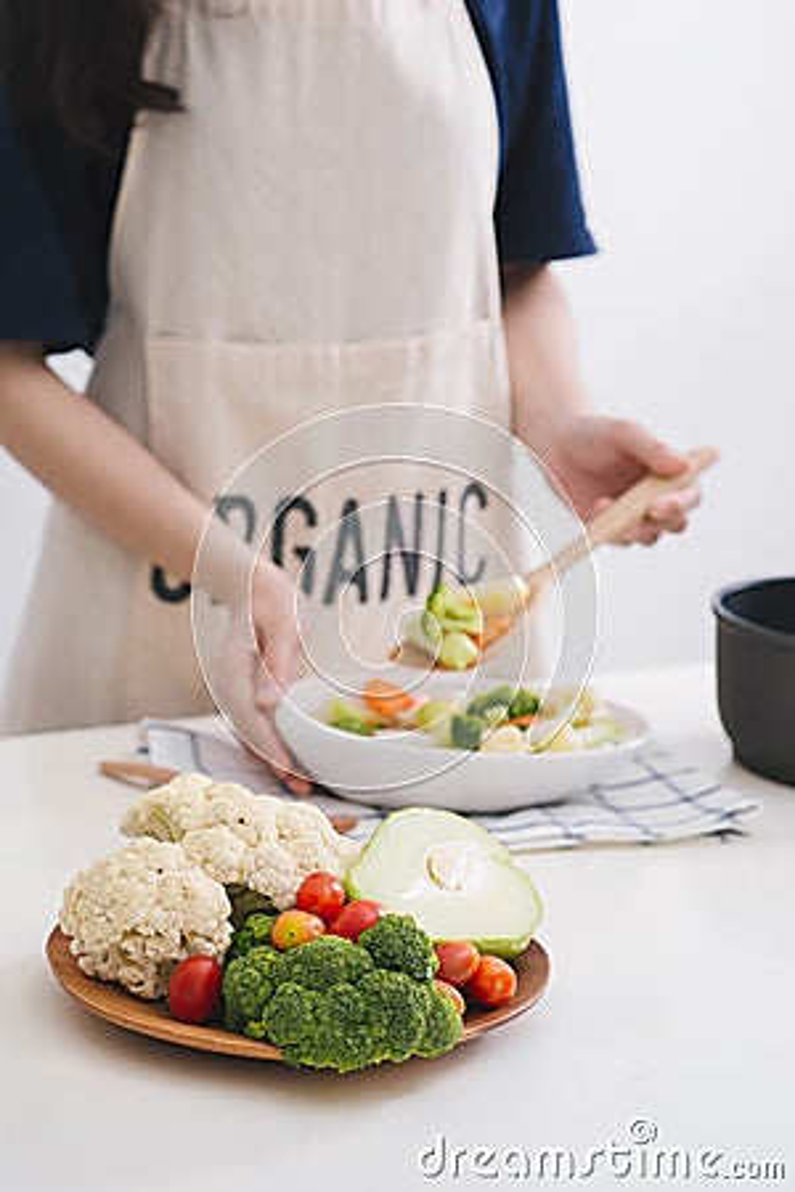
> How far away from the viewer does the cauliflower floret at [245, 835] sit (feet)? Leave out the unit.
5.6
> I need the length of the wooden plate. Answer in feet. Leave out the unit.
0.8
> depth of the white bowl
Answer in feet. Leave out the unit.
6.5
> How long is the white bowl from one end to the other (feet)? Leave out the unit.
0.7
